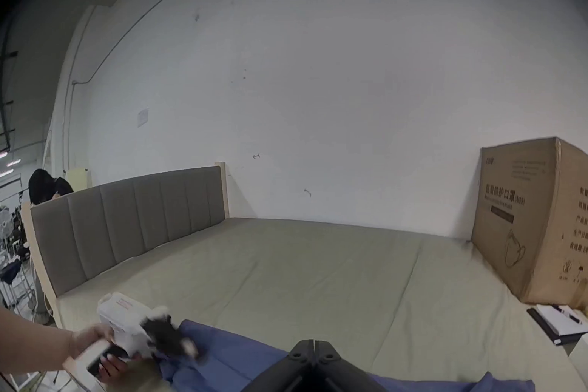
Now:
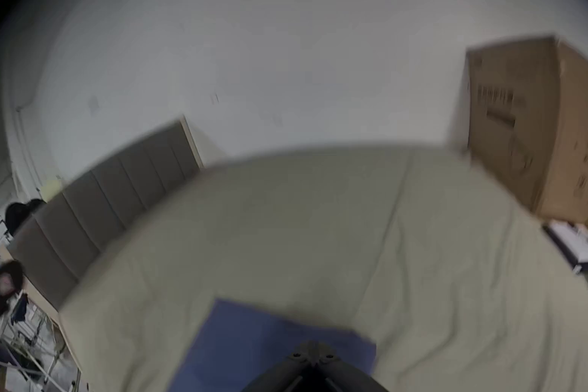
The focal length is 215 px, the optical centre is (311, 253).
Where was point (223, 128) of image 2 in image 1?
[256, 186]
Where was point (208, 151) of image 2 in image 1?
[237, 204]
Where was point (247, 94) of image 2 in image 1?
[285, 162]
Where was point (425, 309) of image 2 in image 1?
[425, 369]
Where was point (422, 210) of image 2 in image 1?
[426, 294]
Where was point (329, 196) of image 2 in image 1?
[349, 272]
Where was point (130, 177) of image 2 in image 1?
[163, 203]
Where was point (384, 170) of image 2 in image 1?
[397, 256]
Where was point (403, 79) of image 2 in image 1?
[422, 174]
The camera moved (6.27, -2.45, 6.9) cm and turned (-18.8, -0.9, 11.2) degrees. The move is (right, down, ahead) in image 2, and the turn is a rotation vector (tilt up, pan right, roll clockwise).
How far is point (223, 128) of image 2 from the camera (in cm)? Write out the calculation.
Same point in image 1: (256, 186)
Lens distortion: too large to triangulate
Depth by eye ≈ 102.2 cm
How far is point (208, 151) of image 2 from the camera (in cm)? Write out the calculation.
Same point in image 1: (237, 204)
Lens distortion: too large to triangulate
Depth by eye ≈ 114.3 cm
